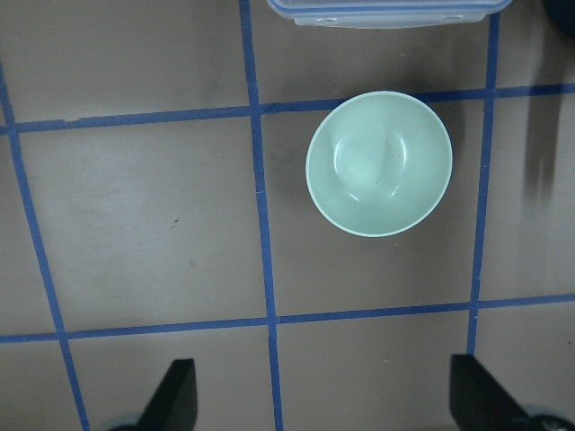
What is the separation between the fingertips and the green bowl at pixel <378, 165>?

30.9 cm

